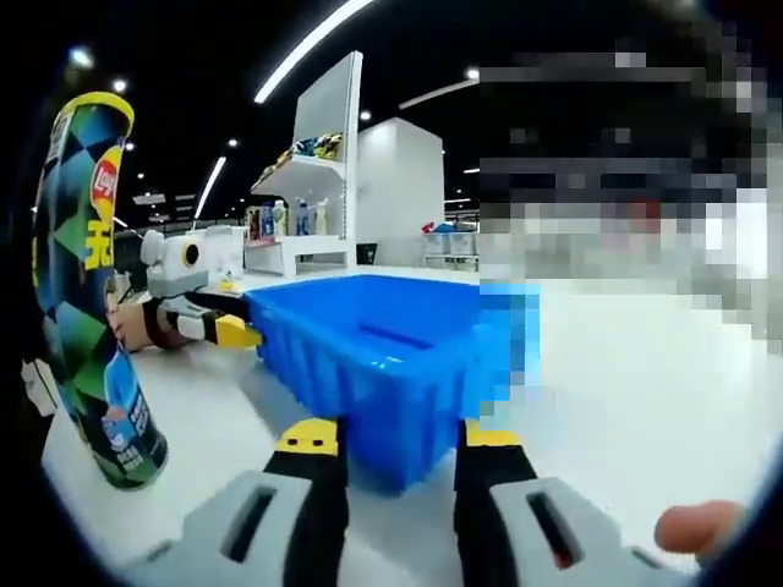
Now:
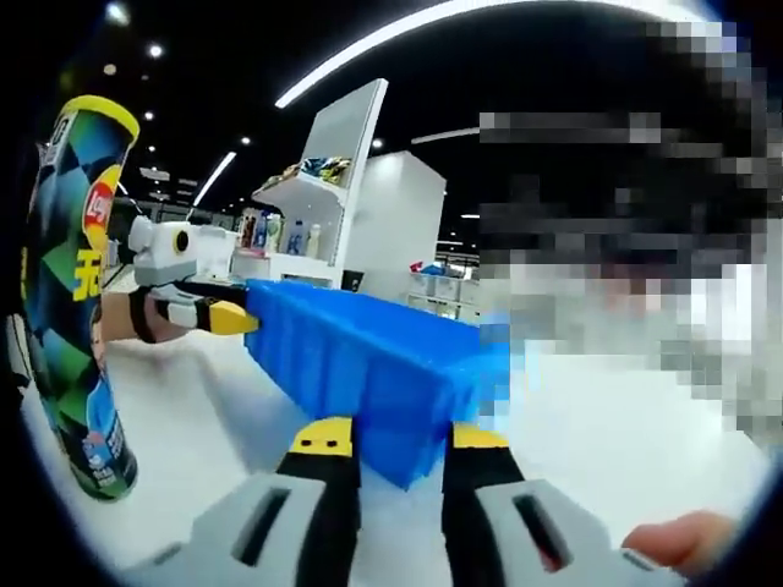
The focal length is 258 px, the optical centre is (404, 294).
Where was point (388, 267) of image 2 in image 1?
[399, 234]
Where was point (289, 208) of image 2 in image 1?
[290, 194]
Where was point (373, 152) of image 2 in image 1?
[363, 124]
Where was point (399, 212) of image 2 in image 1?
[401, 177]
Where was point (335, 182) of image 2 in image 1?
[331, 158]
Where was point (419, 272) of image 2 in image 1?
[431, 232]
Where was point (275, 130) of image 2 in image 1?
[260, 126]
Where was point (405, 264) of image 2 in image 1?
[416, 227]
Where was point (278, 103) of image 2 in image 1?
[257, 98]
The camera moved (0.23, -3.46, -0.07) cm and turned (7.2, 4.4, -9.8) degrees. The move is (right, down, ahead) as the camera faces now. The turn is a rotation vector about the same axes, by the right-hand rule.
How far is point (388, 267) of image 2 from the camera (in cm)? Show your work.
Match in image 1: (399, 234)
Lens distortion: small
With the camera's turn undone = (399, 234) rotated by (-7.2, -4.4, 9.8) degrees = (387, 265)
Disparity in y = 265 - 267 = -2 px, too small to triangulate
Estimated depth ~ 297.5 cm
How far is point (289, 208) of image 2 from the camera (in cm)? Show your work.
Match in image 1: (290, 194)
Lens distortion: too large to triangulate
Estimated depth ~ 142.5 cm
